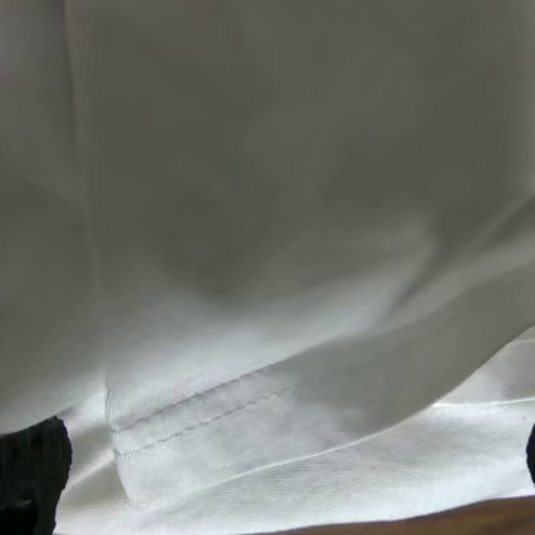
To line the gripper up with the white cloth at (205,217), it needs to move 1.8cm to the left.
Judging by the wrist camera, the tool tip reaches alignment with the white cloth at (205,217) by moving up.
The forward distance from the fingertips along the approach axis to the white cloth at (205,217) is 2.1cm.
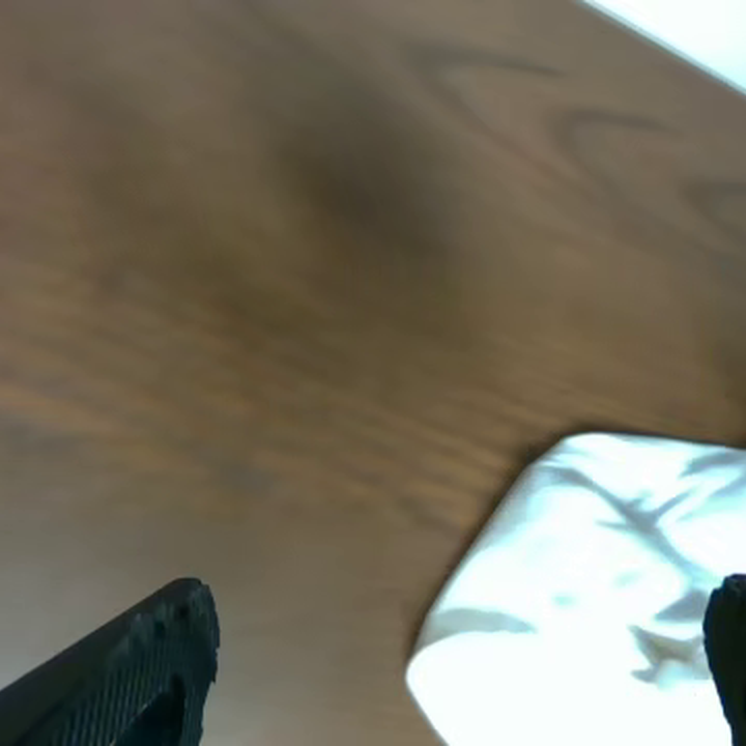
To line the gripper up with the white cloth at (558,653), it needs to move 4.1cm to the right.
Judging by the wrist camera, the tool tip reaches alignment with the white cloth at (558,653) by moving down.
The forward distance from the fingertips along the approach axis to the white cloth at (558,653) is 13.5cm.
